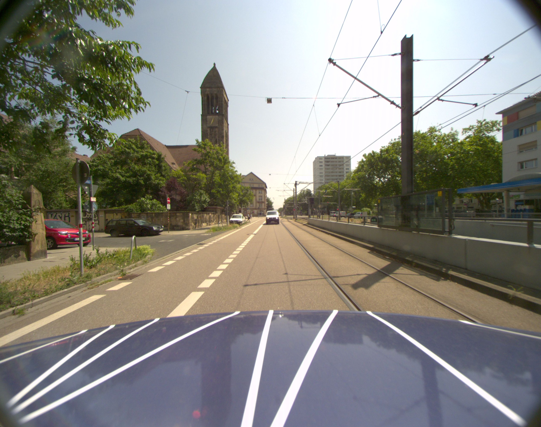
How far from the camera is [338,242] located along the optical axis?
10347 mm

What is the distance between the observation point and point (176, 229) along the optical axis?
19.0 metres

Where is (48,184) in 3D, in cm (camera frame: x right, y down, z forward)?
(-2840, -398, 2414)

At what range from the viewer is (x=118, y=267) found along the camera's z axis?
6.18 m

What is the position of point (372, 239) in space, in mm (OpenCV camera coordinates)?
(4399, 1038, 8277)

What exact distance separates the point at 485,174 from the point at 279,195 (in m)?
46.7

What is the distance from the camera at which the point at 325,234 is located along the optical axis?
1365 cm

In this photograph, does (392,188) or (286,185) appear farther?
(392,188)

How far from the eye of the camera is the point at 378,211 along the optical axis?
7.63m

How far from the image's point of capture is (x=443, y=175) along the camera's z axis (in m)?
42.6

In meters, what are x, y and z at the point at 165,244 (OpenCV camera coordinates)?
(-6.54, 1.75, 11.70)

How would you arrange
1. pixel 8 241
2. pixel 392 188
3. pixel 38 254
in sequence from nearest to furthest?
pixel 8 241, pixel 38 254, pixel 392 188

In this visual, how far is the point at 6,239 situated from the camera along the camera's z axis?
5.88 meters

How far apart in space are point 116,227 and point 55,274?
12383mm

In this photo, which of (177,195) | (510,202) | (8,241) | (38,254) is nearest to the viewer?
(8,241)

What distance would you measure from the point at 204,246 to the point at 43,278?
6.08m

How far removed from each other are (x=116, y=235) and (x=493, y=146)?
6940 cm

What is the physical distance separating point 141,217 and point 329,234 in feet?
59.3

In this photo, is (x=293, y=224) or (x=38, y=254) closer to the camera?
(x=38, y=254)

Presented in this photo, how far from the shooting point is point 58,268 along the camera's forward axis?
241 inches

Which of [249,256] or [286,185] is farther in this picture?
[286,185]

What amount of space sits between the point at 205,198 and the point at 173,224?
30.3 ft

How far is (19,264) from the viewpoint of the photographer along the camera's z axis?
6377mm
